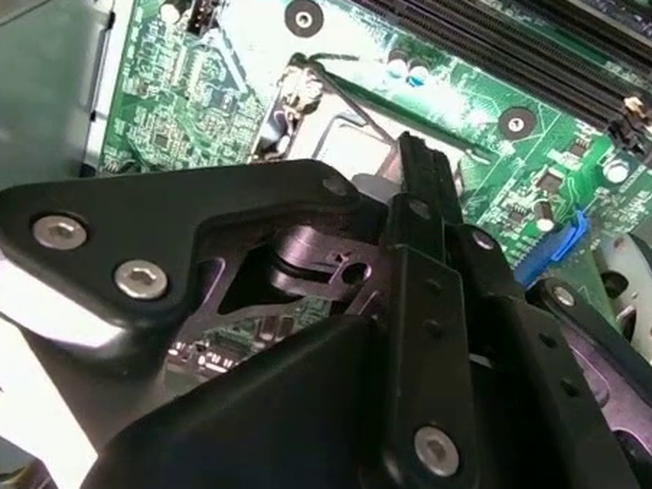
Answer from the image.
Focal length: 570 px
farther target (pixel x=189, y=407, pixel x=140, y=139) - Pixel x=140, y=139.
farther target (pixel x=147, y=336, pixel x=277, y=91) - Pixel x=277, y=91.
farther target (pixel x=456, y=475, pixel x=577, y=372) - Pixel x=577, y=372.
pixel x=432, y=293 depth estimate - 9.1 centimeters.
